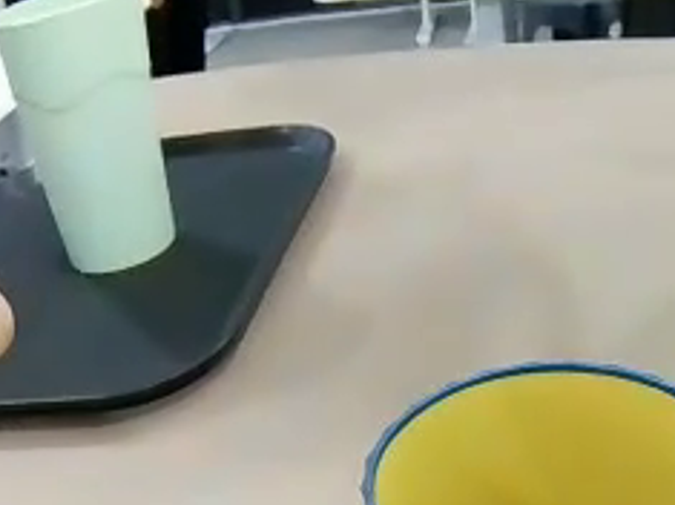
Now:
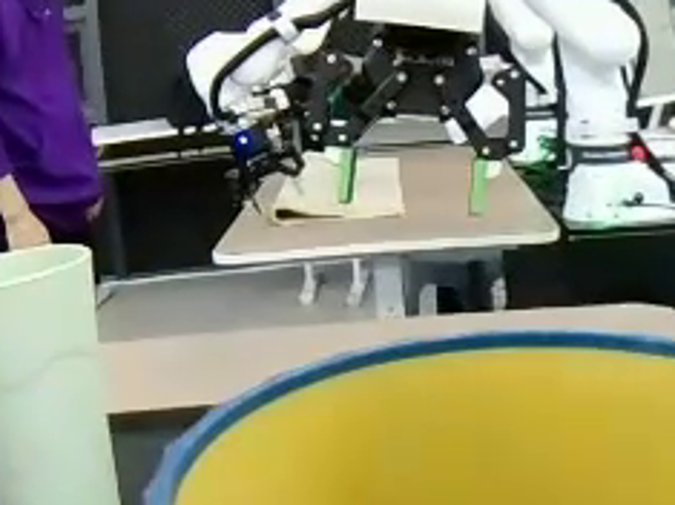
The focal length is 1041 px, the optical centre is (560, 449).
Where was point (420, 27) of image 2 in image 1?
out of view
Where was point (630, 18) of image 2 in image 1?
out of view
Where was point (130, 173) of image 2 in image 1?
out of view
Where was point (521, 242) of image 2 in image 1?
out of view
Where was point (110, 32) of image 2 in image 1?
out of view
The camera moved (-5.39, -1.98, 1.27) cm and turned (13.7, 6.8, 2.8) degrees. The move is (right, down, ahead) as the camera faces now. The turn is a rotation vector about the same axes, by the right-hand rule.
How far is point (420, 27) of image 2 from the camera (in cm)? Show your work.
In image 1: out of view, so can't triangulate
Depth ≈ 60.1 cm
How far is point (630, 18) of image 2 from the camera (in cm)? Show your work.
In image 1: out of view, so can't triangulate
Depth ≈ 182.4 cm
